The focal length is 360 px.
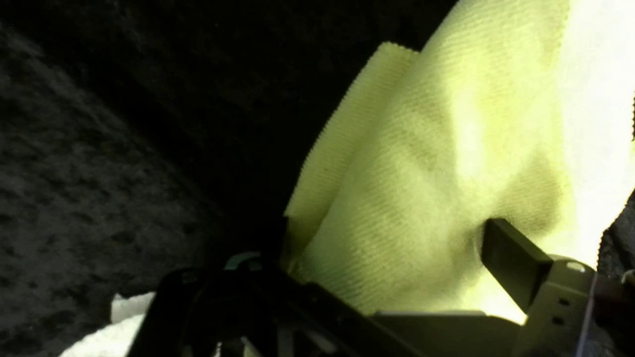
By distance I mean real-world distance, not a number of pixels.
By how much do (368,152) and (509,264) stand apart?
69 mm

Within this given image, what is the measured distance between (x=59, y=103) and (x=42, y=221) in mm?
46

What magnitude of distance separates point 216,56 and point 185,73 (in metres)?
0.013

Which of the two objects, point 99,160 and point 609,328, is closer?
point 609,328

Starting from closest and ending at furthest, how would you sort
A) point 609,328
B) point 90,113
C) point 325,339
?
point 325,339
point 609,328
point 90,113

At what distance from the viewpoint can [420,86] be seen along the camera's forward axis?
0.131 m

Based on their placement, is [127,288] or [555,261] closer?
[555,261]

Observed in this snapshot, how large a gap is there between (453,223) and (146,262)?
0.126m

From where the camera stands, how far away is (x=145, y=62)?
0.135 meters

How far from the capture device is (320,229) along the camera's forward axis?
141mm

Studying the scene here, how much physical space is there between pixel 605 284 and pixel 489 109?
0.226 ft

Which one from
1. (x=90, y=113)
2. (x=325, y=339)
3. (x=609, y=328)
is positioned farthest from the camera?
(x=90, y=113)

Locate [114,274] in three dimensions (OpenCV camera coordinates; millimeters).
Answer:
(-85, 39, 150)

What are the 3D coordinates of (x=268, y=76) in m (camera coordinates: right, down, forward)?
(-0.020, -0.041, 0.144)

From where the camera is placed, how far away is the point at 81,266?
147 millimetres

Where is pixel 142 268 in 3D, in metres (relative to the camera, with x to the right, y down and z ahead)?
(-0.074, 0.037, 0.152)

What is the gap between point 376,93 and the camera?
14.3 centimetres

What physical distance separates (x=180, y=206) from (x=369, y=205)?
0.078m

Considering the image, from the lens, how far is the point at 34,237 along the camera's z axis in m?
0.141

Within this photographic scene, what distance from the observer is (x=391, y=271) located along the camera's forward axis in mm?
130

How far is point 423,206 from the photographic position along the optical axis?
0.133 metres

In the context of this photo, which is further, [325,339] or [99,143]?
[99,143]

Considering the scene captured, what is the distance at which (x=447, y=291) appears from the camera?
147mm
